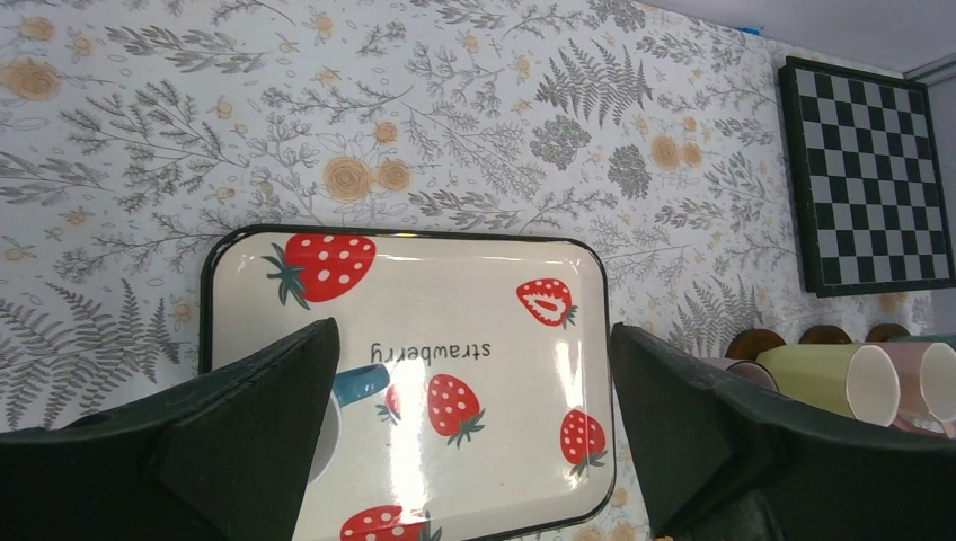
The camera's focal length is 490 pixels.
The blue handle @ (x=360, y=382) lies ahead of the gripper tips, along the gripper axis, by 2.6 inches.
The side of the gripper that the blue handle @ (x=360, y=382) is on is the left.
